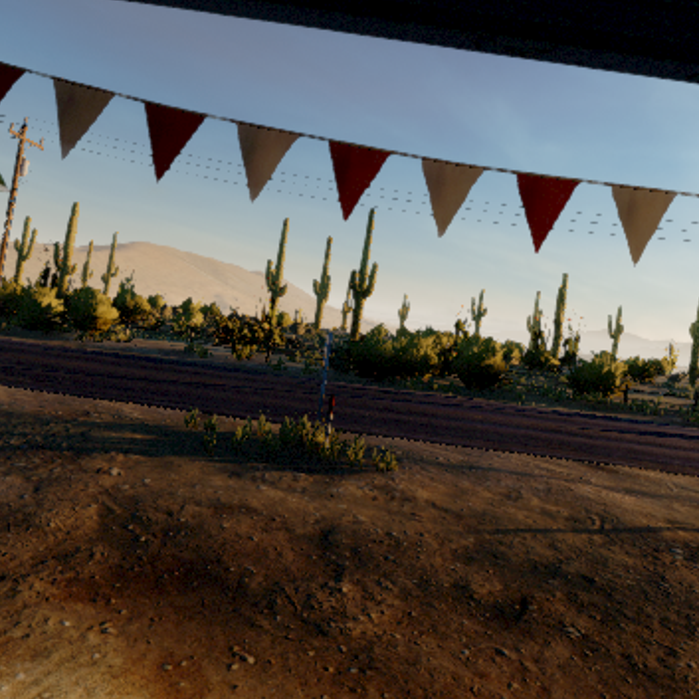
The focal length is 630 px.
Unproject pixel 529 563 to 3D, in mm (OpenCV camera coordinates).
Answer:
(1817, 2102, 6519)

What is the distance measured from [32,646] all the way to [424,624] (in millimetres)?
2736

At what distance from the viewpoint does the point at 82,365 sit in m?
16.2

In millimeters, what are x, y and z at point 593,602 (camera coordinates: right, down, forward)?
(2190, 2232, 5839)

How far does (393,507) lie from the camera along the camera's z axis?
25.6 feet

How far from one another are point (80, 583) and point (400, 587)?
8.46 feet

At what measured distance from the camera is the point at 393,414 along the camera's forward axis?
14.4m

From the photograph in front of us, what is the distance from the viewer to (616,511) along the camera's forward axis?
864cm

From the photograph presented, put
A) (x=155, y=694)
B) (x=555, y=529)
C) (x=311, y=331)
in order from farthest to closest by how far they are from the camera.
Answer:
1. (x=311, y=331)
2. (x=555, y=529)
3. (x=155, y=694)

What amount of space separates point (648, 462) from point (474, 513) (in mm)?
6059

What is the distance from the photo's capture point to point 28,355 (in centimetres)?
1693

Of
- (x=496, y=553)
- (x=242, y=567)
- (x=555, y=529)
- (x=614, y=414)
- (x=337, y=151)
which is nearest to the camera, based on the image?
(x=337, y=151)

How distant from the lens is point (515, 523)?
25.3 feet

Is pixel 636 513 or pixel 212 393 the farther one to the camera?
pixel 212 393

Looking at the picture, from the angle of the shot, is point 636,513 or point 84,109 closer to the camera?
point 84,109

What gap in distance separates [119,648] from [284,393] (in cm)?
1151

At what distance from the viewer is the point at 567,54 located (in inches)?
131

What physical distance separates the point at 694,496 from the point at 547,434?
14.0 feet

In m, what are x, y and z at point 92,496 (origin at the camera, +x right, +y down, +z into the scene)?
(-2.67, 1.48, 6.88)

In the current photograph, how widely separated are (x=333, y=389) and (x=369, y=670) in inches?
536

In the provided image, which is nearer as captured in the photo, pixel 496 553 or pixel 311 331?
pixel 496 553

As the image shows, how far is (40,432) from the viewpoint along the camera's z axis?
9081 millimetres

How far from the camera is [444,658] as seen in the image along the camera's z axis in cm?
469
